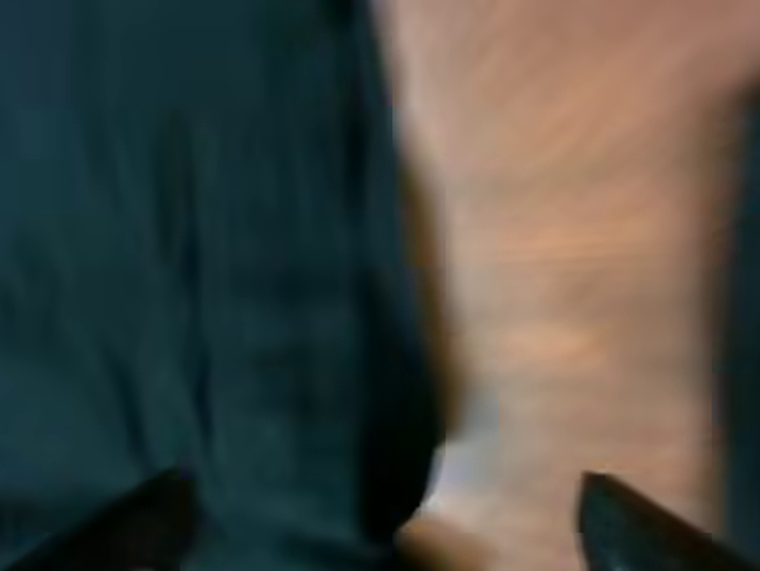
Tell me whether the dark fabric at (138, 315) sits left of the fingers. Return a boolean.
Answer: true
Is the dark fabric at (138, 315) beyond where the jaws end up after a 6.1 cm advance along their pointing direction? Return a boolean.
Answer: true
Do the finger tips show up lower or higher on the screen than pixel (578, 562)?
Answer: higher
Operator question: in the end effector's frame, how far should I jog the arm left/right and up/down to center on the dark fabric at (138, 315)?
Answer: left: 9.8 cm, down: 2.2 cm
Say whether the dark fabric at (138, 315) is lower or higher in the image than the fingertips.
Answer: higher
